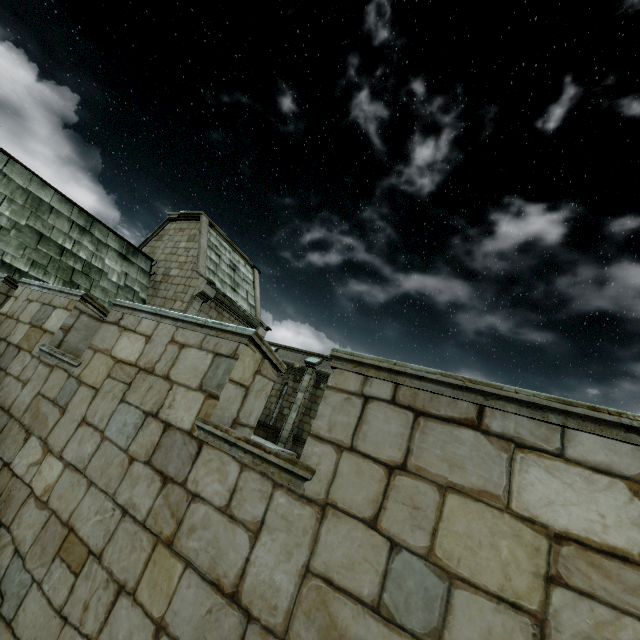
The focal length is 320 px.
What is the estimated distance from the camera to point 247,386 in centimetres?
292

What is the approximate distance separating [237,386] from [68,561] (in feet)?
6.13

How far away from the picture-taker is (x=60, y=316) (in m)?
4.50

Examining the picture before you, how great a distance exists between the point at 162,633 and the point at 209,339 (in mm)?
2072

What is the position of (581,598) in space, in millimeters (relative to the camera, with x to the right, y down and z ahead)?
(1131, 1204, 1384)

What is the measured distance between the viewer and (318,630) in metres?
1.70

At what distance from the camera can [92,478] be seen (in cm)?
286

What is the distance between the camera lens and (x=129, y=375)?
3.30 metres

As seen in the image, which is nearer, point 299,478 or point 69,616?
point 299,478

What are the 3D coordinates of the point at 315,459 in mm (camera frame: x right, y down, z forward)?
(-30, 924, 2119)

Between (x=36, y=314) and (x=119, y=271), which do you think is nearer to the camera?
(x=36, y=314)

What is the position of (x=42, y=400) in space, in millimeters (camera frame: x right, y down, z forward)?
(-3233, 938, 3729)

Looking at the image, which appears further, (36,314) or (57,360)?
(36,314)

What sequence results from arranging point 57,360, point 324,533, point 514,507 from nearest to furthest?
point 514,507, point 324,533, point 57,360

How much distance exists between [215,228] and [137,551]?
574 inches

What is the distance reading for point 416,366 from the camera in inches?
83.4

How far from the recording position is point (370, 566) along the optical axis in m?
1.73

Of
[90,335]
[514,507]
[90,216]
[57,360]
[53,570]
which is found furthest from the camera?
[90,216]

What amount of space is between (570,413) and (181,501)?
8.51 feet

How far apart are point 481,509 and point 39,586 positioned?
11.2 ft

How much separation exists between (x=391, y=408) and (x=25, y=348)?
5.20m

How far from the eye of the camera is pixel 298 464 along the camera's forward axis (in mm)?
2137

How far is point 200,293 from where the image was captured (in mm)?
12133
